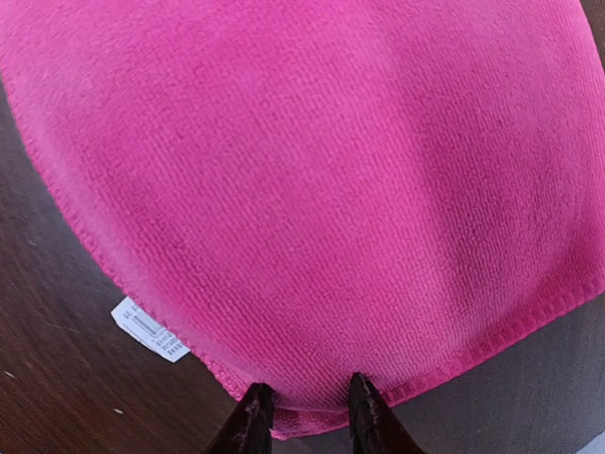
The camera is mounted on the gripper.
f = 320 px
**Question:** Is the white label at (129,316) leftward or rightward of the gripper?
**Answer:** left

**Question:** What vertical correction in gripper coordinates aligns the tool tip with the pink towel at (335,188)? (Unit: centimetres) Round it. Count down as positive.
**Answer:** -7

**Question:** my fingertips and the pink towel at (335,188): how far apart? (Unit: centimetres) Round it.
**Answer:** 7

